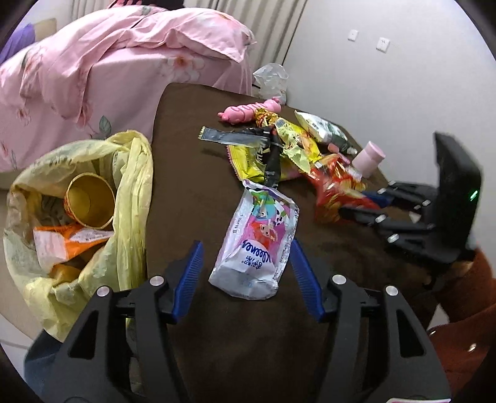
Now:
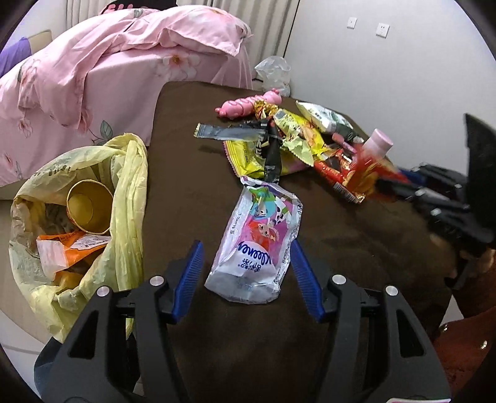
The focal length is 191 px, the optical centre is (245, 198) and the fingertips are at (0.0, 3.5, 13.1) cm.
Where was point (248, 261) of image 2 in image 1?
[251, 258]
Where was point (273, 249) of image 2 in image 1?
[272, 248]
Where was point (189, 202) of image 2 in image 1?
[193, 202]
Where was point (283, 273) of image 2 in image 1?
[280, 272]
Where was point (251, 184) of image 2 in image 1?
[252, 187]
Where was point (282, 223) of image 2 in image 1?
[281, 225]
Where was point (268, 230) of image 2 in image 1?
[269, 231]
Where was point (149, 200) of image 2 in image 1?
[154, 198]
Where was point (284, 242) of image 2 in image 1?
[281, 243]
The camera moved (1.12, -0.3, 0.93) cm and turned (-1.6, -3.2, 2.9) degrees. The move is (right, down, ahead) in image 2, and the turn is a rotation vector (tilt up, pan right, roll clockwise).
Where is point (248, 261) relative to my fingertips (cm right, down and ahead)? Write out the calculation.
Match in image 1: (251, 258)
Lens distortion: small
Without the rotation = (251, 258) rotated by (1.6, 3.2, -2.9) degrees = (264, 252)
Parallax in x = 264 - 248 = 16 px
Pixels from centre = 264 - 245 = 19 px
Depth = (focal length * move right - pixels from centre * move ahead) / parallax = (191 * 1.12 - 19 * 0.93) / 16 = (213.92 - 17.67) / 16 = 196.25 / 16 = 12.3 cm
Right of the camera ~ 0.2 cm
Down from the camera ~ 4.2 cm
From the fingertips = (right, down, depth) - fingertips = (0.2, 4.2, 12.3) - (0.0, 3.5, 13.1) = (0.2, 0.7, -0.8) cm
Between the fingers? yes
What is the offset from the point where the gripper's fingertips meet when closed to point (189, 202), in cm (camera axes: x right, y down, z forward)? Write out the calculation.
Match in image 1: (193, 202)
Lens distortion: small
Without the rotation = (193, 202) rotated by (1.6, 3.2, -2.9) degrees = (204, 199)
Parallax in x = 204 - 189 = 15 px
Pixels from centre = 204 - 245 = -41 px
Depth = (focal length * move right - pixels from centre * move ahead) / parallax = (191 * 1.12 - (-41) * 0.93) / 15 = (213.92 - (-38.13)) / 15 = 252.05 / 15 = 16.8 cm
Right of the camera ~ -5.1 cm
Down from the camera ~ 0.4 cm
From the fingertips = (right, down, depth) - fingertips = (-5.1, 0.4, 16.8) - (0.0, 3.5, 13.1) = (-5.1, -3.1, 3.7) cm
Between the fingers? no
